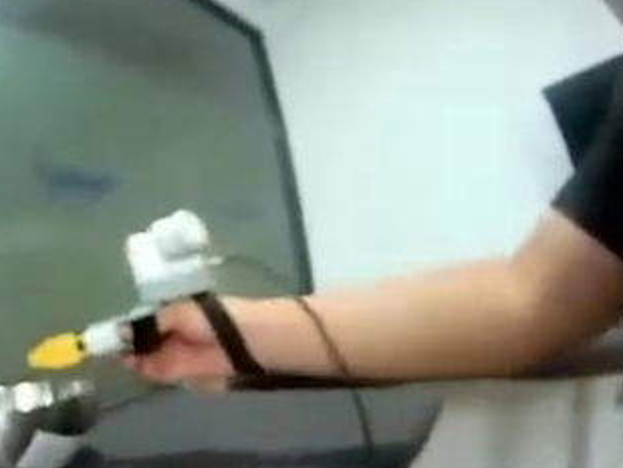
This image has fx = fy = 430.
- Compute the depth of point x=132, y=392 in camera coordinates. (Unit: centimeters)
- Approximately 90.7 centimeters.
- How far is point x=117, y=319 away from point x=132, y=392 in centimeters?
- Approximately 69.3 centimeters.
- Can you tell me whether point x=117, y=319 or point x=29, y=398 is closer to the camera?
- Point x=117, y=319.
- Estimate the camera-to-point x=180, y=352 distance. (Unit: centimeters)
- Approximately 36.7 centimeters.
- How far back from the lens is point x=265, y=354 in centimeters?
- Approximately 35.7 centimeters.
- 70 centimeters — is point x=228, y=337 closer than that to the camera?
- Yep.
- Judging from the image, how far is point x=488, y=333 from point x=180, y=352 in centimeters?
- Approximately 27.1 centimeters.
